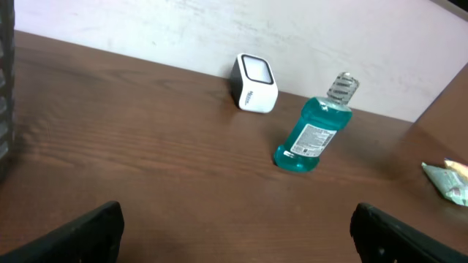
the bottle at column 325, row 113 approach depth from the fingertips: 0.24 m
hand lateral shift for the bottle at column 325, row 113: 0.13 m right
